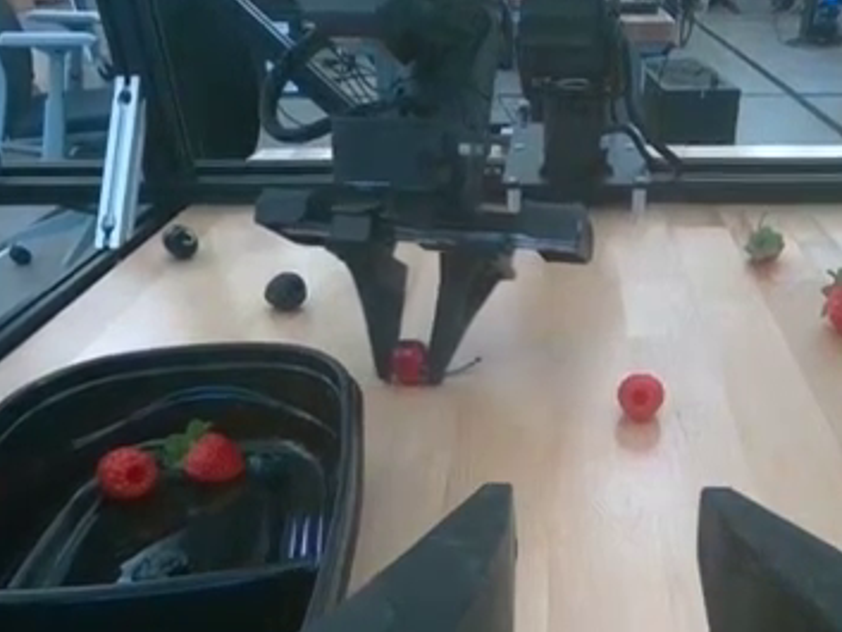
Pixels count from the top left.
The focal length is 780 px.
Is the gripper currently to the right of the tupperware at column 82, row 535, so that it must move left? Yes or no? yes
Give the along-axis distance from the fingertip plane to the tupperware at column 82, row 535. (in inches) Roughly 7.1 in.
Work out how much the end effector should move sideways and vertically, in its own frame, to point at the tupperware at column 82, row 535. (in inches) 7.7 in left / 4.0 in down.
